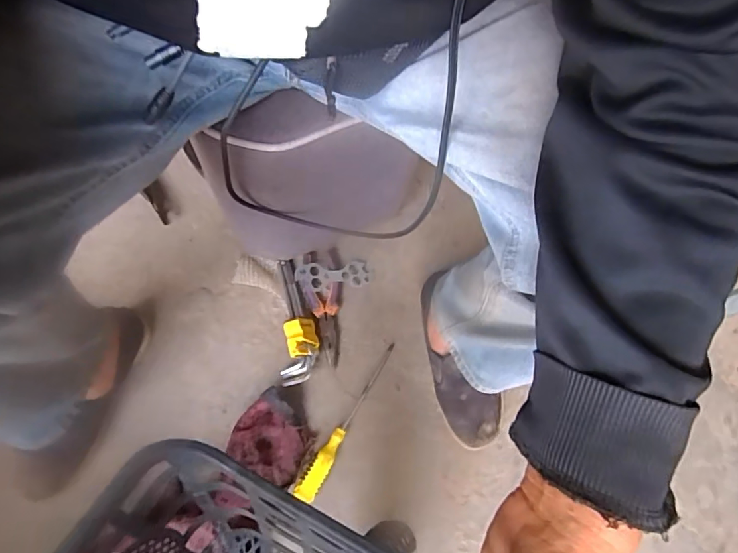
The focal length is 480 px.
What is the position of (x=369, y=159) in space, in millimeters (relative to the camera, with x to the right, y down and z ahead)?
(0, -141, 574)

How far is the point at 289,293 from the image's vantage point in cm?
71.9

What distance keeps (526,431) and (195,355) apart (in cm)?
57.5

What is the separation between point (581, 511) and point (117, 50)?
409 millimetres

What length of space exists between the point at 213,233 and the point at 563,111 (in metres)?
0.639

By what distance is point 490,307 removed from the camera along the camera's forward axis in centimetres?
47.6

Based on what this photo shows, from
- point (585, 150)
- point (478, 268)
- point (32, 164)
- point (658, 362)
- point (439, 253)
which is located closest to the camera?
point (658, 362)

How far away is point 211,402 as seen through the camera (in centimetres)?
68.6

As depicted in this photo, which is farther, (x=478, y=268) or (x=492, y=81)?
(x=478, y=268)

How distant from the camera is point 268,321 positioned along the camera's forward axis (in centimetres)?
73.4

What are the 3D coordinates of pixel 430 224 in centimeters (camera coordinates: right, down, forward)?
(10.5, -8.9, 81.7)

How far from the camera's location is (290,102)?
0.481 m

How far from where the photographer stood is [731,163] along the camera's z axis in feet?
0.698

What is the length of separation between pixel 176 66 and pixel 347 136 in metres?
0.201

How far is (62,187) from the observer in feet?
1.042

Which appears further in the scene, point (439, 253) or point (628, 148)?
point (439, 253)

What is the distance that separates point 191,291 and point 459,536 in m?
0.531

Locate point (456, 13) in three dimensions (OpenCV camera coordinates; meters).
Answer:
(0.049, -0.147, 0.268)

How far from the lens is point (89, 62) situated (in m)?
0.328

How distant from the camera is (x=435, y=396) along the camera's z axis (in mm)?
720

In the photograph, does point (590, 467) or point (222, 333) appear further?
point (222, 333)

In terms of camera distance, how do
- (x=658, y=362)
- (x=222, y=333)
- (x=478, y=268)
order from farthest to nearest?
(x=222, y=333) → (x=478, y=268) → (x=658, y=362)

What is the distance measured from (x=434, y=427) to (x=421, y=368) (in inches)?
3.44
